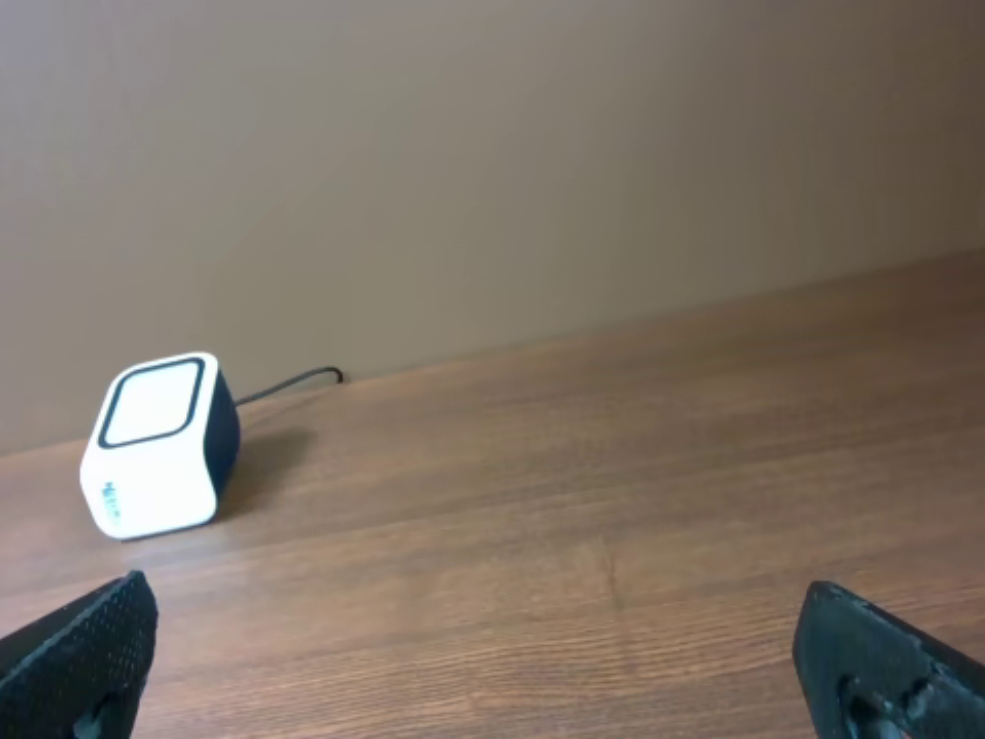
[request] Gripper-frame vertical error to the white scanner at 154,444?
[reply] Down by 0.166 m
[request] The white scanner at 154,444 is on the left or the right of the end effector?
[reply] Left
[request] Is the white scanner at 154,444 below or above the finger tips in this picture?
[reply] Above
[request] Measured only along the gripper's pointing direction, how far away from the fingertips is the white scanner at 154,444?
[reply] 0.319 m
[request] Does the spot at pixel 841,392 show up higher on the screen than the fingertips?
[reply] Yes
